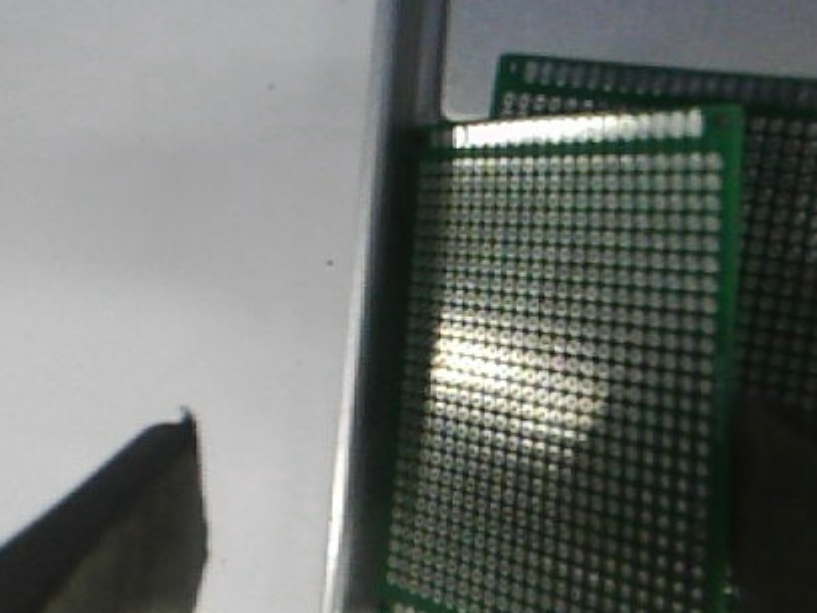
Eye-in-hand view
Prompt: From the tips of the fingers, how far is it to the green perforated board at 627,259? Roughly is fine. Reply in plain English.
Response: I estimate 4 cm.

